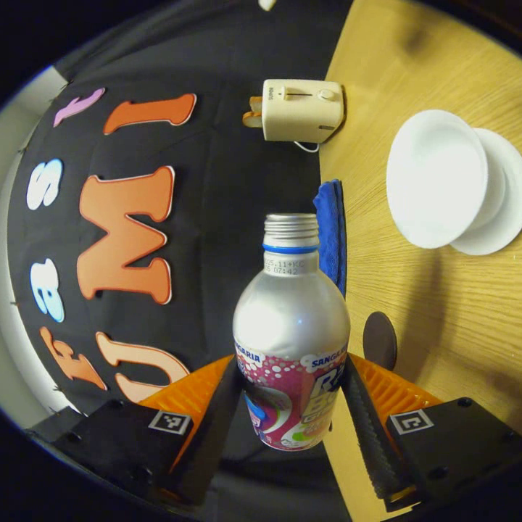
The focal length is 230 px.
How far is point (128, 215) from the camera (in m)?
0.47
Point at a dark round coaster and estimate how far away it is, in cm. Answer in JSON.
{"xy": [378, 339], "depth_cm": 25.0}
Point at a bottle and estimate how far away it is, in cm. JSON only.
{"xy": [291, 327], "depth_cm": 8.9}
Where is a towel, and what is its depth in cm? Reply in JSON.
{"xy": [327, 201], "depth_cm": 40.9}
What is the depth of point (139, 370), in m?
0.53
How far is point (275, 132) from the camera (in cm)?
42.3
